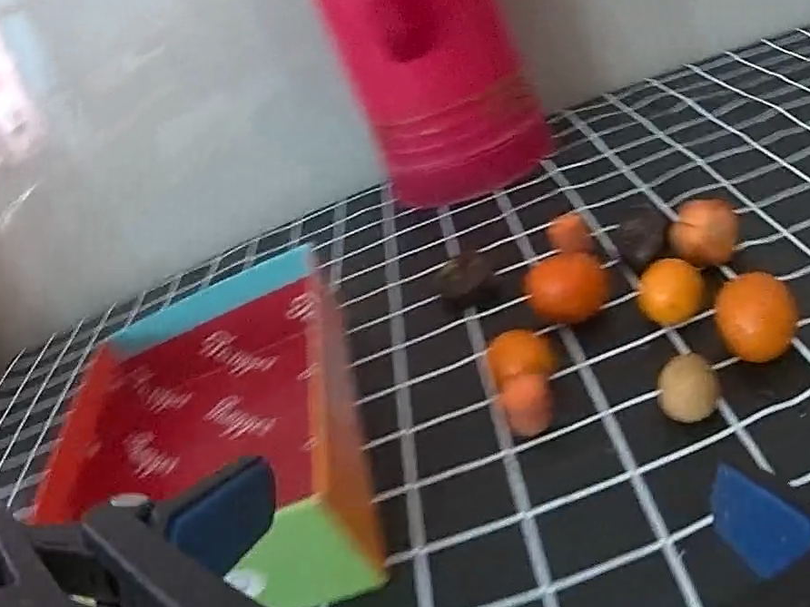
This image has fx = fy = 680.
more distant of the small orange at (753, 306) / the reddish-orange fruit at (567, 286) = reddish-orange fruit
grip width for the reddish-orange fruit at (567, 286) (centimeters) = 4.1
